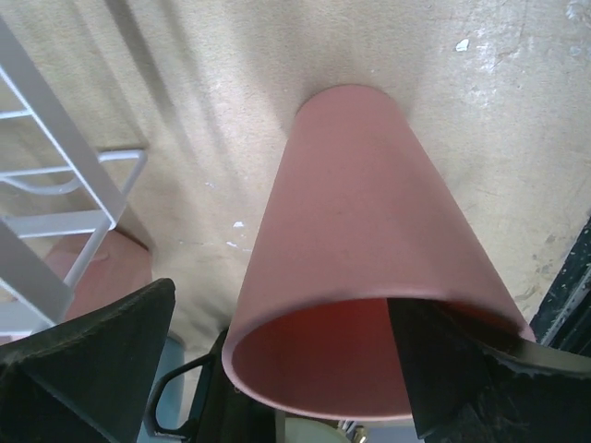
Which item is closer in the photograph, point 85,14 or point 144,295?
point 144,295

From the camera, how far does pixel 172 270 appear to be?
0.940ft

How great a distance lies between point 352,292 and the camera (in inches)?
3.00

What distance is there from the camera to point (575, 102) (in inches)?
6.99

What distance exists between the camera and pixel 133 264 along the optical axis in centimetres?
23.9

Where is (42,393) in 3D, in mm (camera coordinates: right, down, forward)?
(-52, 34, 71)

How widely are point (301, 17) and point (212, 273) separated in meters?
0.199

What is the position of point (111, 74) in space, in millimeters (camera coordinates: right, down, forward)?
(-92, -73, 173)

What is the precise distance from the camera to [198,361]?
309mm

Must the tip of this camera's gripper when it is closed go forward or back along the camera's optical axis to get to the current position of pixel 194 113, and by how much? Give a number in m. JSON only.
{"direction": "forward", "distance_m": 0.039}

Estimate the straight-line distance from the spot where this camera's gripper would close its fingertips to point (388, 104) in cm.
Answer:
9.5

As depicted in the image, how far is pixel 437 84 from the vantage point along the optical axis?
0.173 metres

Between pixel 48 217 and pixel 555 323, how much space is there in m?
0.429

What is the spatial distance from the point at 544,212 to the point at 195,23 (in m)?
0.233

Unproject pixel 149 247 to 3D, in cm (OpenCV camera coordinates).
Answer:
(-11.3, 1.7, 26.7)

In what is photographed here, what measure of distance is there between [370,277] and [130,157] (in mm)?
174

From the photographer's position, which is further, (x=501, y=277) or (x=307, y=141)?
(x=501, y=277)

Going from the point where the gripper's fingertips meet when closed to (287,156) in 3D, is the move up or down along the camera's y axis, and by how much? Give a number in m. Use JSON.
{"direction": "up", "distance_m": 0.053}

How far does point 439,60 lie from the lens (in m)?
0.165

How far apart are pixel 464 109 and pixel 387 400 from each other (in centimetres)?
14.3

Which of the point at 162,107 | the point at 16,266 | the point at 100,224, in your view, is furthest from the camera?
the point at 162,107

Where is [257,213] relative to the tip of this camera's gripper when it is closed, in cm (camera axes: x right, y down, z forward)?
(-2.0, -3.2, 9.0)

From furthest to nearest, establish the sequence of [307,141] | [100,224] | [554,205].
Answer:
[554,205] → [100,224] → [307,141]

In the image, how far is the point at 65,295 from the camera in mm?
132

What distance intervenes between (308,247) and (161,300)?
0.236 feet

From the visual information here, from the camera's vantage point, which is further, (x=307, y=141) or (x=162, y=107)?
(x=162, y=107)

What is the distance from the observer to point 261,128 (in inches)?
7.59
